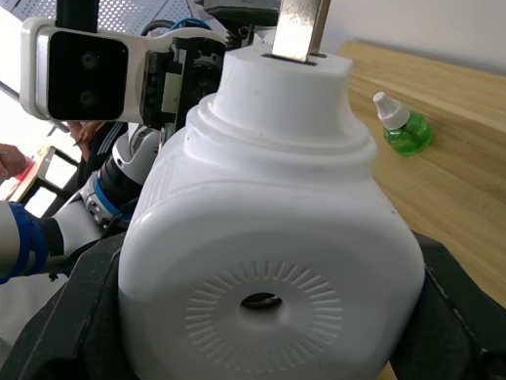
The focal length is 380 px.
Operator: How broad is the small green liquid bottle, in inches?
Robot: About 1.7 inches, judging by the image.
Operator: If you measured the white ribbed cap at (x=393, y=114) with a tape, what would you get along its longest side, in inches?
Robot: I'd guess 1.8 inches.
